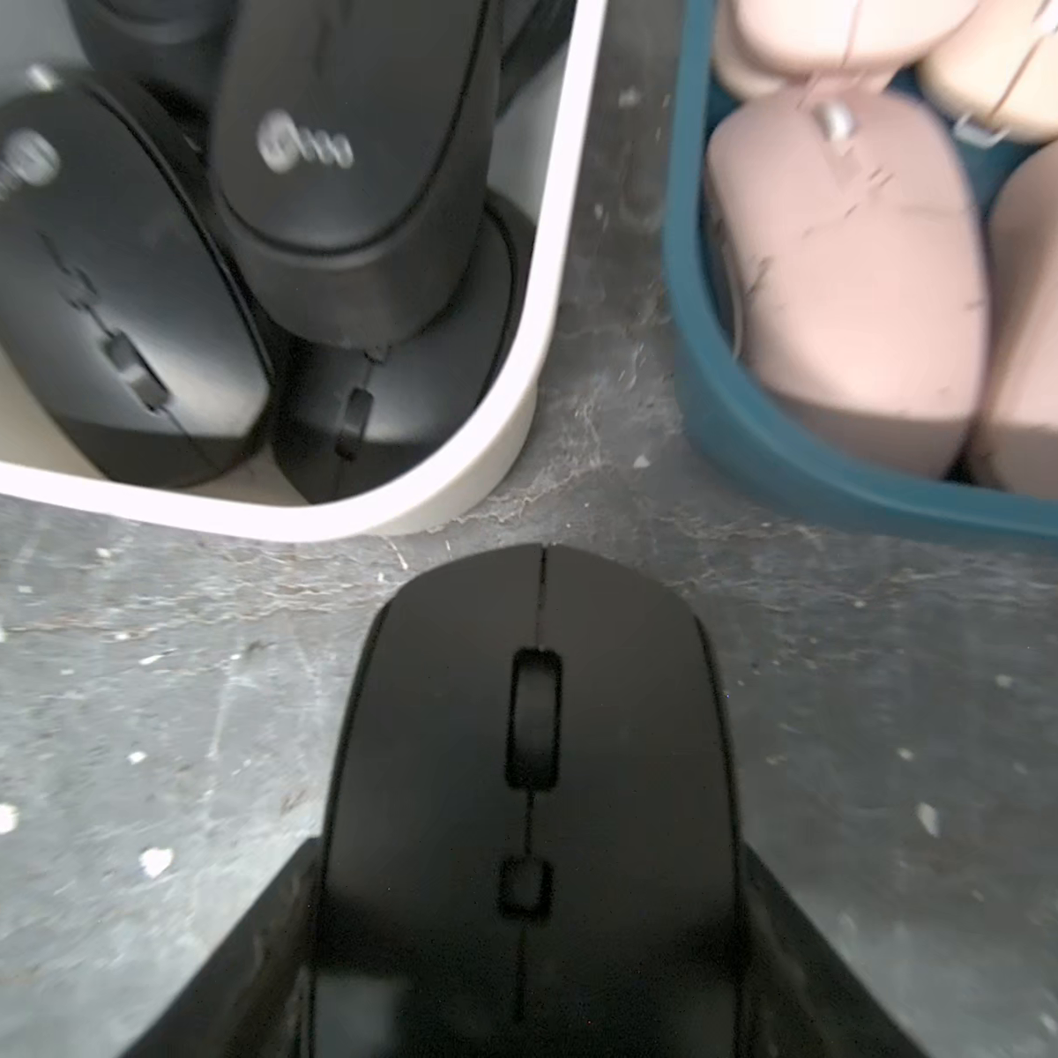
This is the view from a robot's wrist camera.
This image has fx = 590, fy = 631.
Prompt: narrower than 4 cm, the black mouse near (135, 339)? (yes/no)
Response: No.

